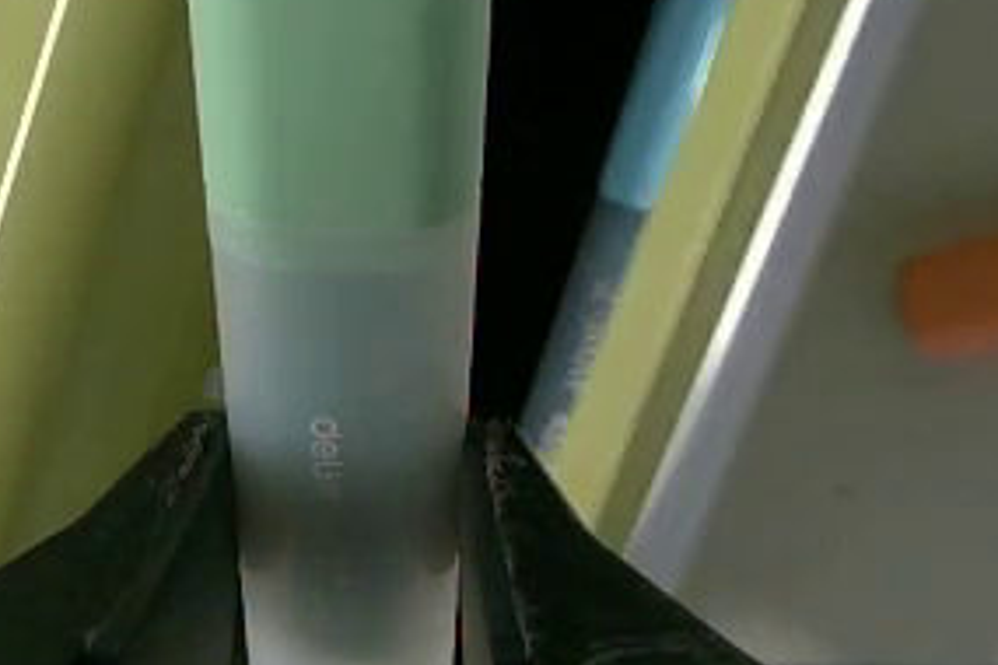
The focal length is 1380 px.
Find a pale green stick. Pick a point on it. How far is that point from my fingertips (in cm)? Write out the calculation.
Where the fingertips would meet: pixel (351, 452), depth ≈ 14.9 cm
Pale green stick: pixel (337, 145), depth ≈ 11.2 cm
Forward = object depth − fingertip depth = 11.2 − 14.9 = -3.7 cm
Right of the fingertips ≈ 0.0 cm
Down from the fingertips ≈ -2.9 cm
Distance = √(forward² + right² + down²) = √((-3.7)² + 0.0² + (-2.9)²) = 4.7 cm
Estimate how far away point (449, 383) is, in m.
0.127
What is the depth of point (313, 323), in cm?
12.1
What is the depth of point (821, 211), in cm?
19.0
